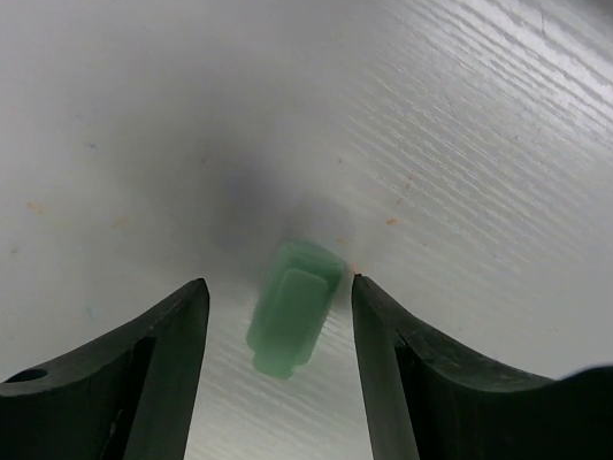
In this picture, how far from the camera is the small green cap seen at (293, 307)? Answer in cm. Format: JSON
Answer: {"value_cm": 15.9}
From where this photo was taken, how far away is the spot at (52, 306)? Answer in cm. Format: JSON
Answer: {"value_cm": 17.2}
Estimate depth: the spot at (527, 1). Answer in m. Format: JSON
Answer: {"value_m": 0.132}
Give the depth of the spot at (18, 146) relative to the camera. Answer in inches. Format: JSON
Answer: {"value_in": 6.0}
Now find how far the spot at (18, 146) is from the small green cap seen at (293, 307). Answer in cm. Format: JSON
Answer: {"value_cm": 11.0}
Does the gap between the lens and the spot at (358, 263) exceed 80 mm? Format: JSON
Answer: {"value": true}
